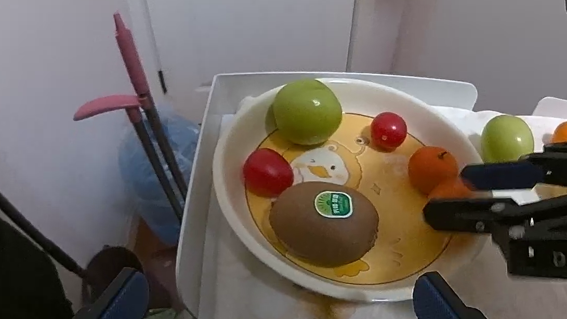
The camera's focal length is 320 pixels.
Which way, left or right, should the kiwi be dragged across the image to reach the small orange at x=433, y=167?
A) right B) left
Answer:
A) right
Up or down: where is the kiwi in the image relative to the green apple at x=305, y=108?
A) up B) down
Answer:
B) down
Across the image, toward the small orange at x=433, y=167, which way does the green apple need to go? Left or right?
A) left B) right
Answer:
B) right
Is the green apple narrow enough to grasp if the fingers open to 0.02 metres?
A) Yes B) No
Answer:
B) No
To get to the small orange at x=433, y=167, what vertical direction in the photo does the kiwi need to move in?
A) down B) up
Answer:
B) up
